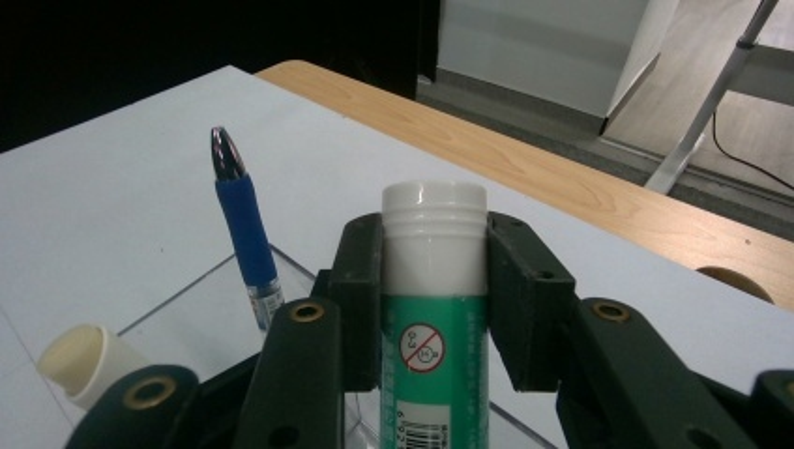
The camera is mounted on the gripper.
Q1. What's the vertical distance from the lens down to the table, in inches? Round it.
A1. 8 in.

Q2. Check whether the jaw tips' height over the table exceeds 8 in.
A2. No.

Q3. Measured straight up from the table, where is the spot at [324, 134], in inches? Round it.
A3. 0 in.

